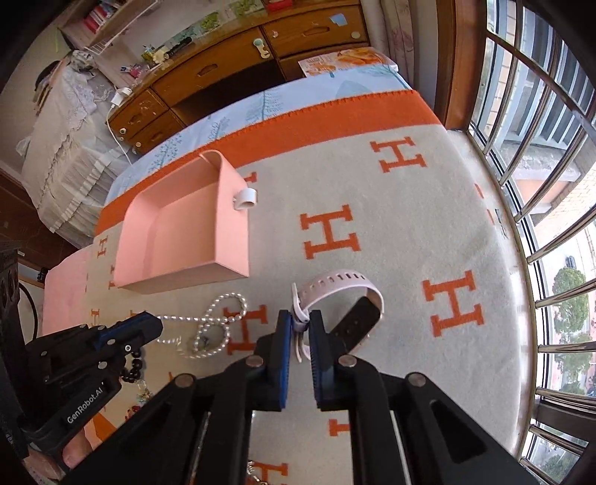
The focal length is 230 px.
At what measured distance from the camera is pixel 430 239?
16.4 centimetres

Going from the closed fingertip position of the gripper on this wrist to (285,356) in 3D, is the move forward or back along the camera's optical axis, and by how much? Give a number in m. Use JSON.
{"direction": "back", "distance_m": 0.047}

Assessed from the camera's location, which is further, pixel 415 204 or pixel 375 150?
pixel 375 150

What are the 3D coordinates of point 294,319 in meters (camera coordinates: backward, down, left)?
(-0.122, 0.034, 0.003)

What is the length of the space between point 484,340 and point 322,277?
0.463 ft

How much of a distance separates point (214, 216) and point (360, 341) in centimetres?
19.5

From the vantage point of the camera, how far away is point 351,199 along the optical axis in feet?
0.646

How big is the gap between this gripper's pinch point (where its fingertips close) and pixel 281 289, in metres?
0.065

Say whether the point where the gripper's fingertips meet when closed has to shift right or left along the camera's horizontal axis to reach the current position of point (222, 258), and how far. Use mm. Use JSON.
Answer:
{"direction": "left", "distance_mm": 60}

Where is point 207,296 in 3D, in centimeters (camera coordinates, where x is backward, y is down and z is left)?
(-21.3, 3.9, 9.1)

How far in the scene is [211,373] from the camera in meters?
0.187

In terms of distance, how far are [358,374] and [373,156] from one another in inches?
7.89

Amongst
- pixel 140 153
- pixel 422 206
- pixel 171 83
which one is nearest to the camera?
pixel 422 206

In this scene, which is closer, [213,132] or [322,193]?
[322,193]

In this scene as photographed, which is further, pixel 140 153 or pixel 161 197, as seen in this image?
pixel 140 153

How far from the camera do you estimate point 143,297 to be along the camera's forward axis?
0.247 metres

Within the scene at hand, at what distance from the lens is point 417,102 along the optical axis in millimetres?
208

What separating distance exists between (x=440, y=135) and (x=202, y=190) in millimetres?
290

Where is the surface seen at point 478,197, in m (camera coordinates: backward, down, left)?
(-0.157, -0.055, -0.165)

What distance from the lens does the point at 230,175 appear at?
8.06 inches

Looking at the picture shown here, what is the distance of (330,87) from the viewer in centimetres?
26.3

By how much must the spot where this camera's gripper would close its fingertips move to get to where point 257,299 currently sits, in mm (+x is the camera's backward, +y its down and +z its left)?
(-66, 1, 37)

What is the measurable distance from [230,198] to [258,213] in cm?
3.6

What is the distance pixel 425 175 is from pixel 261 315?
0.648 ft

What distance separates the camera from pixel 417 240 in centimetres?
16.7

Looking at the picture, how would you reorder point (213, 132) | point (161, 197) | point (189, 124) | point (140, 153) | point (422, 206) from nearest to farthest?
point (422, 206), point (161, 197), point (213, 132), point (189, 124), point (140, 153)

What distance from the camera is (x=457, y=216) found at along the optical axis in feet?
0.525
